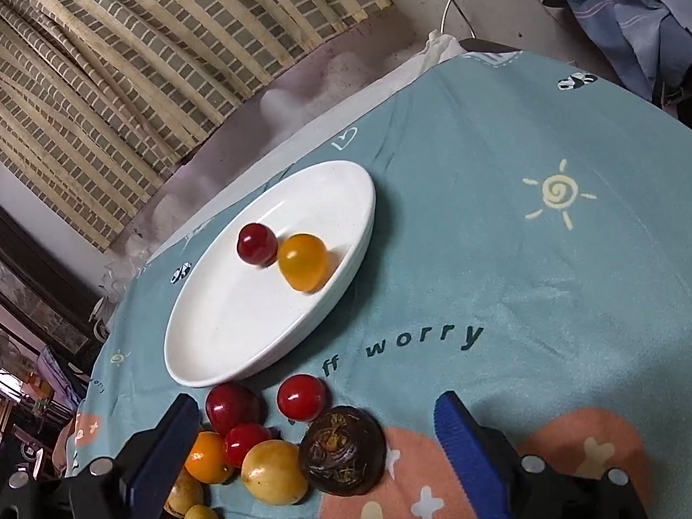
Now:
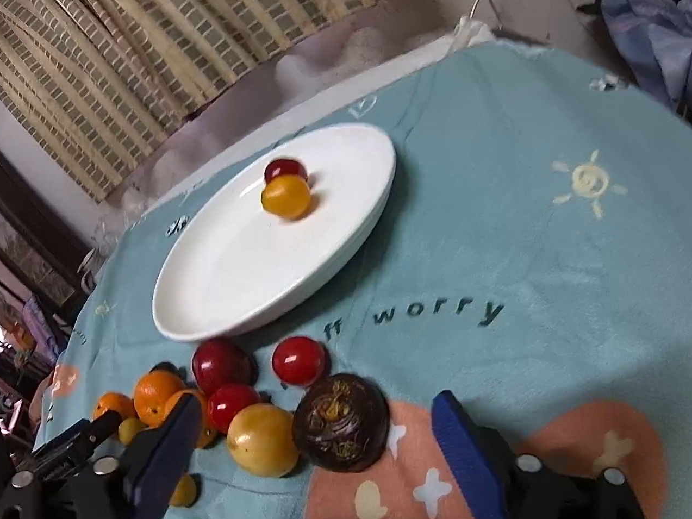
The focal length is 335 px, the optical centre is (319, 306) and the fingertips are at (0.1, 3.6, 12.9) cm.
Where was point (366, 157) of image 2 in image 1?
[348, 194]
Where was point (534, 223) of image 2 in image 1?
[508, 243]
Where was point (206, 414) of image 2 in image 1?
[222, 452]
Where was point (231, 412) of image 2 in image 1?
[244, 449]
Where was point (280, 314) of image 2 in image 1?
[282, 355]
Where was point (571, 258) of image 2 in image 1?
[543, 274]
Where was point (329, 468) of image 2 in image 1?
[335, 493]
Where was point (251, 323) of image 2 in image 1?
[256, 366]
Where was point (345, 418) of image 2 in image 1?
[343, 448]
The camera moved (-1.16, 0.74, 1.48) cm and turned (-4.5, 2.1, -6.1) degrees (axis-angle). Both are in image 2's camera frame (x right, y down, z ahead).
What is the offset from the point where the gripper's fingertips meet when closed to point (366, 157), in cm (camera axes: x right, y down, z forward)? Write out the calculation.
In image 1: (348, 194)
Lens distortion: too large to triangulate
Estimated depth: about 26.4 cm
Right of the camera: about 4.1 cm
Down from the camera: about -12.7 cm
From the fingertips = (right, down, depth) - fingertips = (4.1, -12.7, 26.4) - (0.1, 3.6, 12.9) = (4.0, -16.3, 13.5) cm
If I closed now, would that point be between the fingertips? no
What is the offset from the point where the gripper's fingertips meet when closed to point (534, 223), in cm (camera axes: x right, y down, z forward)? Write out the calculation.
In image 1: (508, 243)
Lens distortion: too large to triangulate
Estimated depth: about 14.2 cm
Right of the camera: about 11.0 cm
Down from the camera: about -4.3 cm
From the fingertips = (right, down, depth) - fingertips = (11.0, -4.3, 14.2) - (0.1, 3.6, 12.9) = (10.9, -7.9, 1.3) cm
If I closed now, would that point be between the fingertips? no
